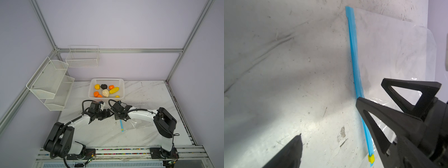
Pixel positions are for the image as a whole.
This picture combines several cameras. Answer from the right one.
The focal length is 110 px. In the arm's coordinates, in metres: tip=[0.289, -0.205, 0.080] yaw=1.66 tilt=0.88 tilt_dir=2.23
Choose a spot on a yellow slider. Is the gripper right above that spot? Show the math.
Yellow slider: at (371, 159)
Where the gripper would land: (312, 121)
Error right in the picture ≈ 0.130 m
Error up in the picture ≈ -0.114 m
Picture right, in the arm's axes = (cos(yaw), sin(yaw)) = (cos(1.66), sin(1.66)) = (-0.089, 0.996)
Picture up, in the arm's axes = (-sin(yaw), cos(yaw)) = (-0.996, -0.089)
Move = error right × picture right + error up × picture up = 0.130 × (-0.089, 0.996) + (-0.114) × (-0.996, -0.089) = (0.102, 0.140) m
Goal = tip + move = (0.289, -0.205) + (0.102, 0.140) = (0.391, -0.065) m
Distance to move = √(0.102² + 0.140²) = 0.173 m
Lined up (within 0.02 m)? 0.173 ≥ 0.02, so no
